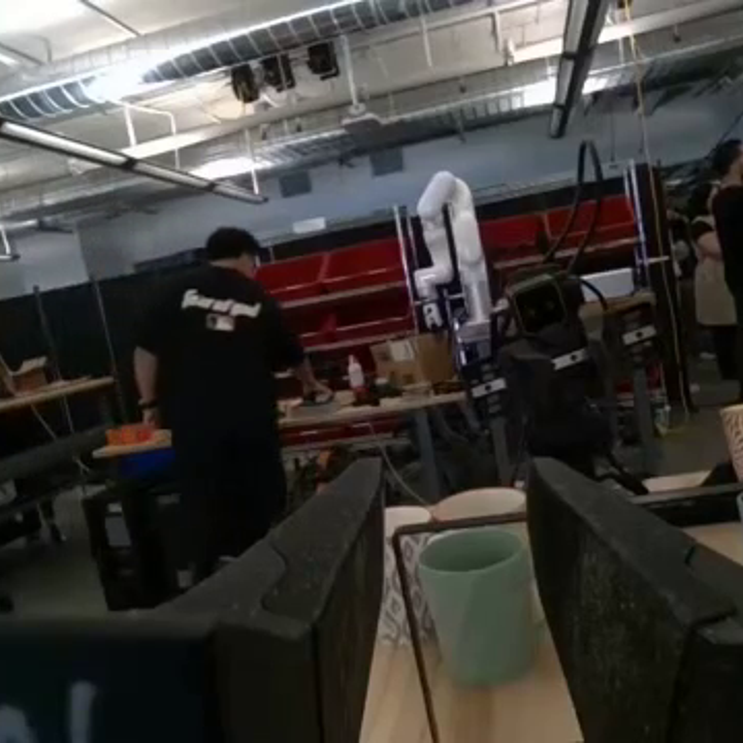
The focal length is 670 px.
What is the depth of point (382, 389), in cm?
325.9
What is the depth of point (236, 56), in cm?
361.2
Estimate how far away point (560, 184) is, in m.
4.81
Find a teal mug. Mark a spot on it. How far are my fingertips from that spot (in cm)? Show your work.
Where the fingertips would meet: pixel (469, 494), depth ≈ 11.0 cm
Teal mug: pixel (477, 630), depth ≈ 51.4 cm
Forward = object depth − fingertip depth = 51.4 − 11.0 = 40.4 cm
Right of the fingertips ≈ 4.4 cm
Down from the fingertips ≈ 17.5 cm
Distance = √(forward² + right² + down²) = √(40.4² + 4.4² + 17.5²) = 44.2 cm
